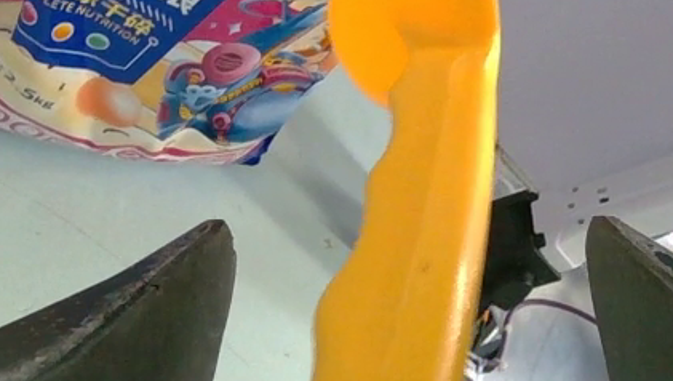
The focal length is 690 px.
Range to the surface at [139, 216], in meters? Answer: The surface at [139, 216] sits about 0.528 m away.
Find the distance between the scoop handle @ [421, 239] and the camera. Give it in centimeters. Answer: Estimated at 11.3 cm.
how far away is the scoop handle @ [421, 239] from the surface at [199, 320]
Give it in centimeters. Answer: 4.4 cm or so.
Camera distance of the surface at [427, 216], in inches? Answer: The camera is 4.6 in from the surface at [427, 216].
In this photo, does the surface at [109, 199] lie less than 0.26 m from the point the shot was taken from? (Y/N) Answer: N.
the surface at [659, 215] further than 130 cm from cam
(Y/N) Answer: N.
